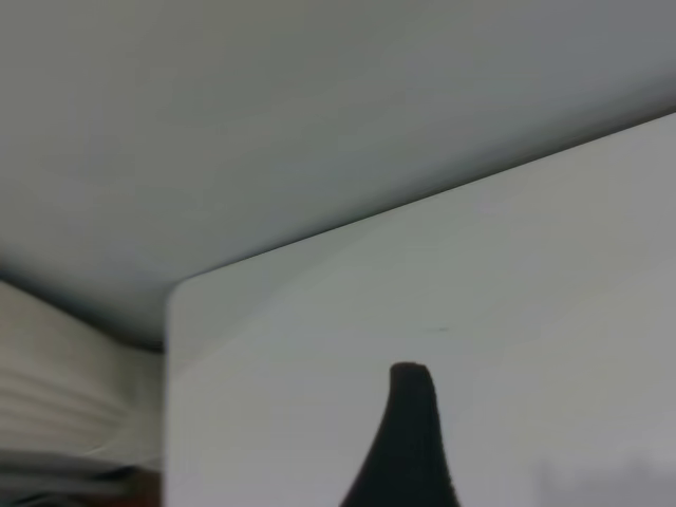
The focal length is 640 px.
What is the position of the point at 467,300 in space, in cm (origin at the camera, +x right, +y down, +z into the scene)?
(10.2, 3.3, 54.1)

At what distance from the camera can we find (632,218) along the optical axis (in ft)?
1.68

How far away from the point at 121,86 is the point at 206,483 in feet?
1.11

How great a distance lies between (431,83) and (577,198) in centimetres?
15.5

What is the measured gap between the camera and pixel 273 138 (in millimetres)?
544

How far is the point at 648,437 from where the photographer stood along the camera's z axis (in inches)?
17.28

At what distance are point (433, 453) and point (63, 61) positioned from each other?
427 mm

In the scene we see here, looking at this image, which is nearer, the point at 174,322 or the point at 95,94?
the point at 95,94

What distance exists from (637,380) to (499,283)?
12.8cm

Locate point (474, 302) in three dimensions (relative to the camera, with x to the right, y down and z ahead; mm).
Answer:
(107, 34, 537)

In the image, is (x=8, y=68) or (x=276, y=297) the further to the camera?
(x=276, y=297)

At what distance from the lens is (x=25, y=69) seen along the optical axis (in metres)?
0.43

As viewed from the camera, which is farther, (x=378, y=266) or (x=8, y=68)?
(x=378, y=266)

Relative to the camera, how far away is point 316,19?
17.30 inches

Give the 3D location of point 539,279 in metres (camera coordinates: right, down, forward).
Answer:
(0.156, 0.015, 0.522)

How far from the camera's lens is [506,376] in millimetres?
498

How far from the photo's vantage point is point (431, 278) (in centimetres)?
56.6

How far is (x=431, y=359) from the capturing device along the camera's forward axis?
53.1cm

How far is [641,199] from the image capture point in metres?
0.52

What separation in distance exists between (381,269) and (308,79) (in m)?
0.19

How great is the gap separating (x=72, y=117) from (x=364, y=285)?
10.92 inches
